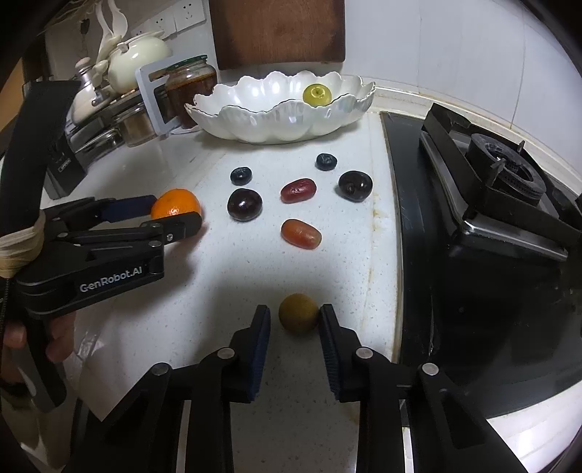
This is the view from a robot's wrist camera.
the white bowl/the gas stove closer to camera: The gas stove.
camera depth of the brown fruit at (295, 232): 0.15 m.
true length of the brown fruit at (295, 232): 0.03 m.
